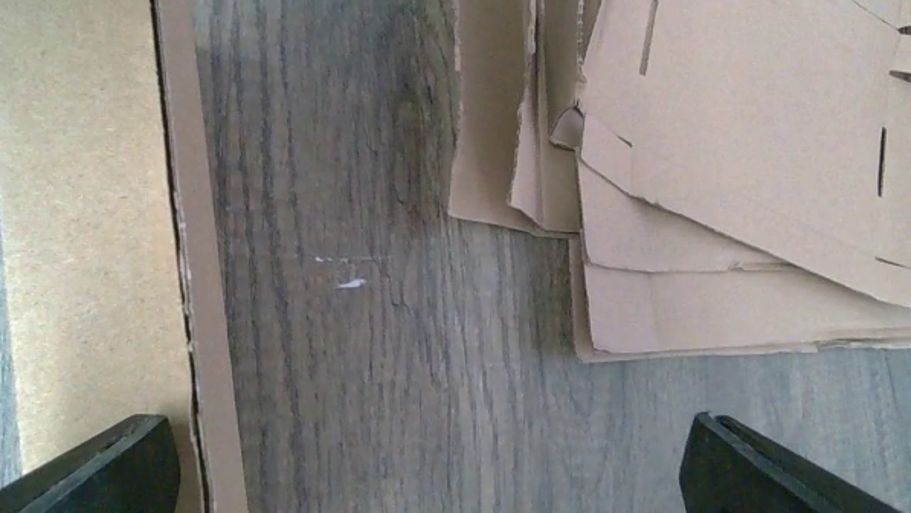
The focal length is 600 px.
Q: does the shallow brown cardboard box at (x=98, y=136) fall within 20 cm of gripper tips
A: yes
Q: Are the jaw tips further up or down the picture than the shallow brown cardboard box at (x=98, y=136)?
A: down
